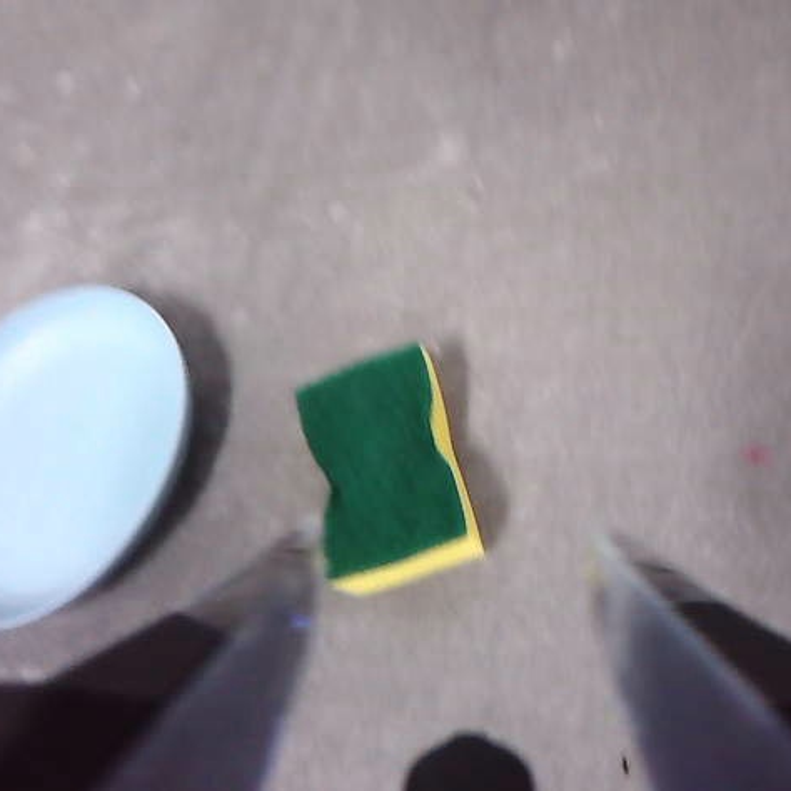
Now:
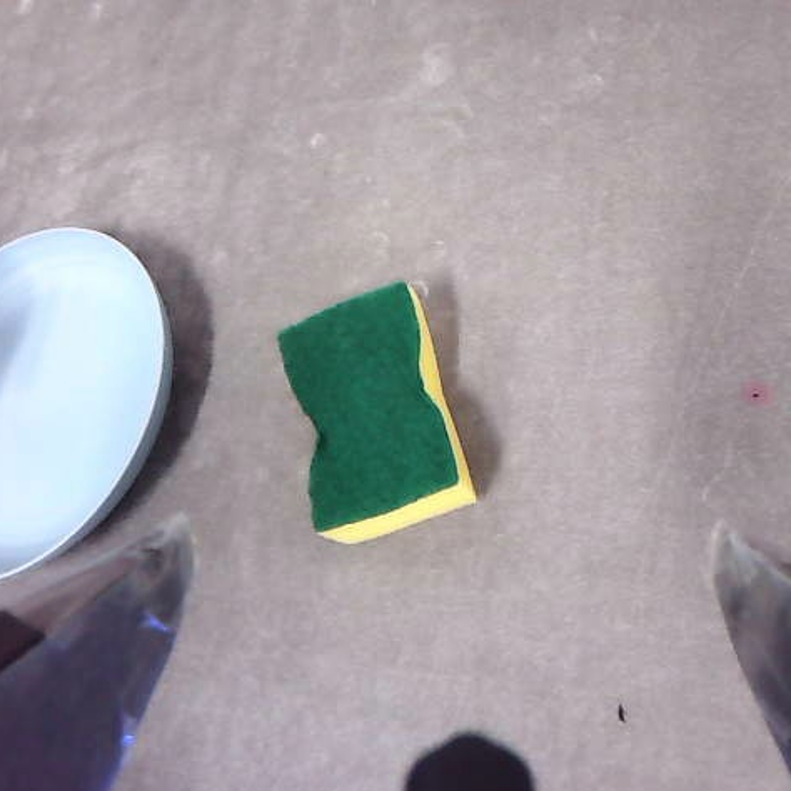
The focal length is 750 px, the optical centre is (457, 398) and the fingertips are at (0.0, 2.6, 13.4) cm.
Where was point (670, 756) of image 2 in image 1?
out of view
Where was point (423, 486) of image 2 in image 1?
[432, 539]
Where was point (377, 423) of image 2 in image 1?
[390, 477]
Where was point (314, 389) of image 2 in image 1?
[329, 444]
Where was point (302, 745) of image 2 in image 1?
out of view
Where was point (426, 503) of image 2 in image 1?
[435, 555]
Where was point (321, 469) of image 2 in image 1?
[333, 522]
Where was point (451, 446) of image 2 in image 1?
[460, 500]
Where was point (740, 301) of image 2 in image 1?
[739, 367]
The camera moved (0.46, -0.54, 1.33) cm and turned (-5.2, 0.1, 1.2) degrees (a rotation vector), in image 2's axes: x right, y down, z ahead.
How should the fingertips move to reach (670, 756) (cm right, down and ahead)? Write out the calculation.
In image 1: out of view, so can't triangulate
Estimated depth ≈ 27.0 cm
Right of the camera = (x - centre x) · depth / focal length = (670 - 457) · 27.0 / 750 = 7.7 cm
Down from the camera = (y - centre y) · depth / focal length = (756 - 398) · 27.0 / 750 = 12.9 cm
From the fingertips = (right, down, depth) - fingertips = (7.7, 12.9, 27.0) - (0.0, 2.6, 13.4) = (7.7, 10.3, 13.6) cm
If I closed now, would that point be between the fingertips? no
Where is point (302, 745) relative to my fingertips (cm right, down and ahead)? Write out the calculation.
In image 1: out of view, so can't triangulate
Estimated depth ≈ 31.8 cm
Right of the camera = (x - centre x) · depth / focal length = (302 - 457) · 31.8 / 750 = -6.6 cm
Down from the camera = (y - centre y) · depth / focal length = (745 - 398) · 31.8 / 750 = 14.7 cm
From the fingertips = (right, down, depth) - fingertips = (-6.6, 14.7, 31.8) - (0.0, 2.6, 13.4) = (-6.6, 12.1, 18.4) cm
If I closed now, would that point be between the fingertips? no
